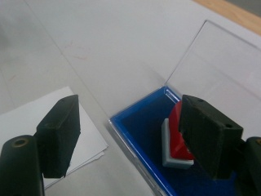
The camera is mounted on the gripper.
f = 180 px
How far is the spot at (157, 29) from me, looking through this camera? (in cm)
about 32.0 cm
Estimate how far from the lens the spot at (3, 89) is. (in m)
about 0.225 m
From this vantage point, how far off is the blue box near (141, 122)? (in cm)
about 19.3 cm
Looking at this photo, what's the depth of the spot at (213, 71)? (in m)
about 0.216 m
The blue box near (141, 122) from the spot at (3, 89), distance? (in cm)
about 19.1 cm
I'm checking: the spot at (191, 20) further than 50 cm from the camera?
nope
